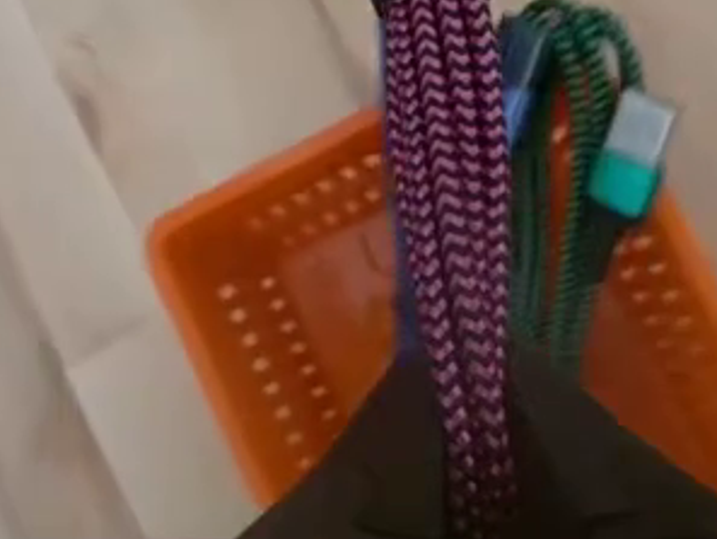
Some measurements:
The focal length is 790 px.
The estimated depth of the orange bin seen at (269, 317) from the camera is 9 in.
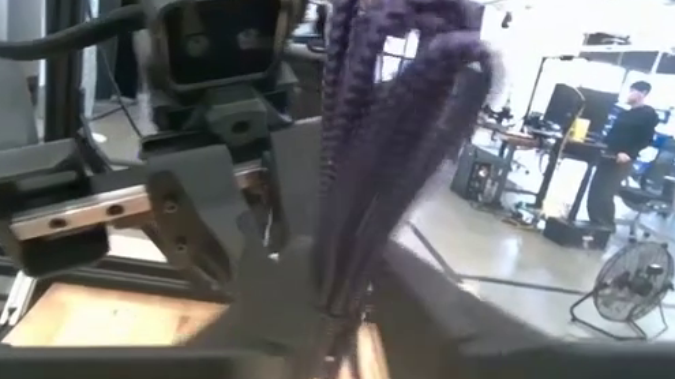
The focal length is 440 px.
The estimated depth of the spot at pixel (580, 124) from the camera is 177 in.
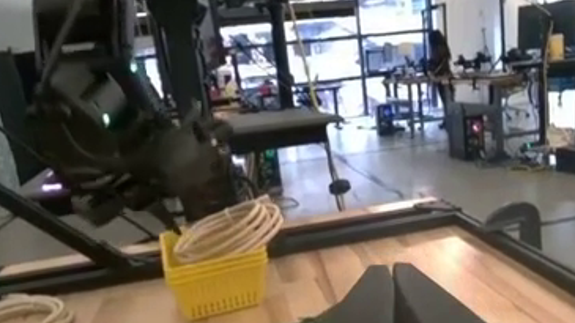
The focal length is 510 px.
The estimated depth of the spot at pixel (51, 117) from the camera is 17 in.
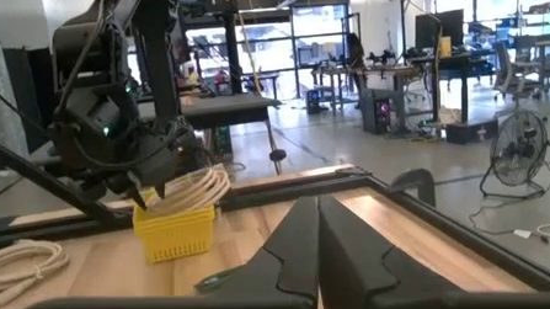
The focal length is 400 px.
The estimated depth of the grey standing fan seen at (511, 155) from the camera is 120 in.
